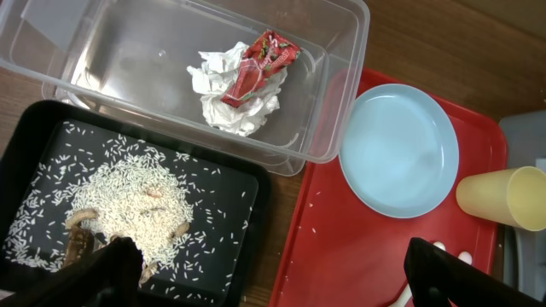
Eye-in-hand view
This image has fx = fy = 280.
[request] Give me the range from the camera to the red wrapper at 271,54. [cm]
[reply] 35.2 centimetres
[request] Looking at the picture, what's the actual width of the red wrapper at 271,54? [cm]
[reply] 4.0 centimetres
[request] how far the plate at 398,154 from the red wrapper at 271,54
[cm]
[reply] 22.6 centimetres
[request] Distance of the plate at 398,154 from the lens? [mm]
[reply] 394 millimetres
